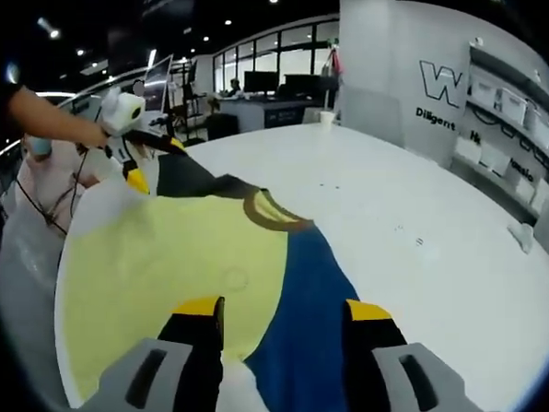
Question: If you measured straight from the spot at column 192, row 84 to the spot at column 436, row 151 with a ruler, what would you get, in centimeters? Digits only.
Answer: 354.6

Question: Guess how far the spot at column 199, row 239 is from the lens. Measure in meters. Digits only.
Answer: 0.266

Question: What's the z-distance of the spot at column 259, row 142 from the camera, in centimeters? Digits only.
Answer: 63.9

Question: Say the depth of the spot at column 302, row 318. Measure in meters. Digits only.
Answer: 0.173

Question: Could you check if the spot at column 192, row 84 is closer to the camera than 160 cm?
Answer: no

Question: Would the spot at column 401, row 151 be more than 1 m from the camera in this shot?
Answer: no

